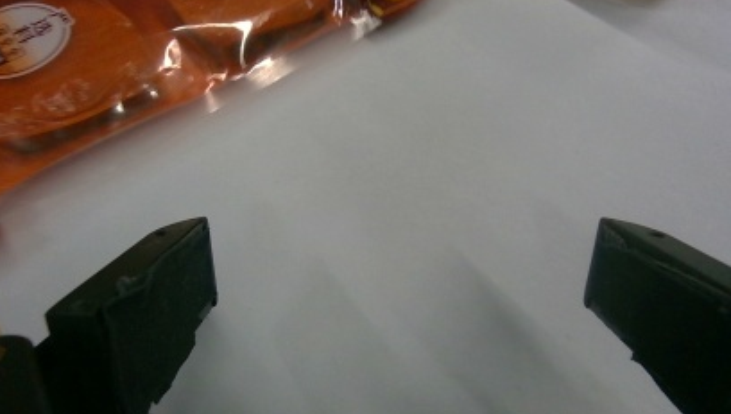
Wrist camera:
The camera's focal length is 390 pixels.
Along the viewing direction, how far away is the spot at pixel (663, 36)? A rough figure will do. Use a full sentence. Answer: The spot at pixel (663, 36) has a depth from the camera of 189 millimeters.
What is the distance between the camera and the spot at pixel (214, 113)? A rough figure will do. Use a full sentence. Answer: The camera is separated from the spot at pixel (214, 113) by 156 millimeters.
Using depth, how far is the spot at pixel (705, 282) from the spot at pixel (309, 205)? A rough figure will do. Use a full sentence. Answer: The estimated distance from the spot at pixel (309, 205) to the spot at pixel (705, 282) is 108 millimeters.
